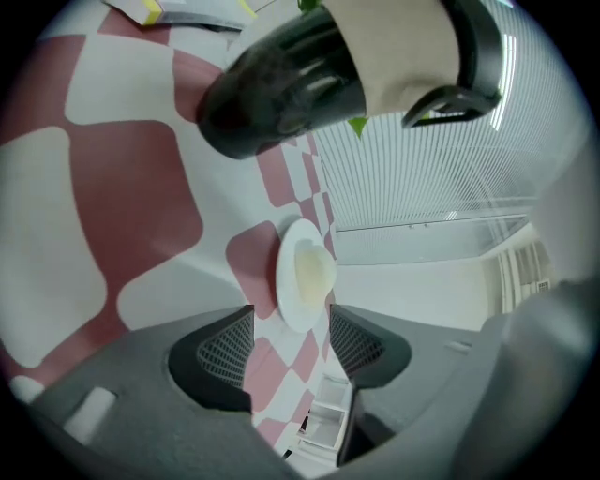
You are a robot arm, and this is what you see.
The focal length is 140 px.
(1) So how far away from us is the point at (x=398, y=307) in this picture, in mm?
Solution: Depth: 1565mm.
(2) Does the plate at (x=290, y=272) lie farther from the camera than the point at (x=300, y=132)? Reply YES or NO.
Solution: YES.
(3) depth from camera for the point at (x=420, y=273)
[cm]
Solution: It's about 152.8cm away.
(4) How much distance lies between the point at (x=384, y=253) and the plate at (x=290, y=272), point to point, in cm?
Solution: That's roughly 152.2cm.
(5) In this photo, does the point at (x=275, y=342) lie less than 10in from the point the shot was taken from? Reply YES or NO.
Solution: YES.
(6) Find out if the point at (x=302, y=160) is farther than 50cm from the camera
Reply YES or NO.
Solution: NO.
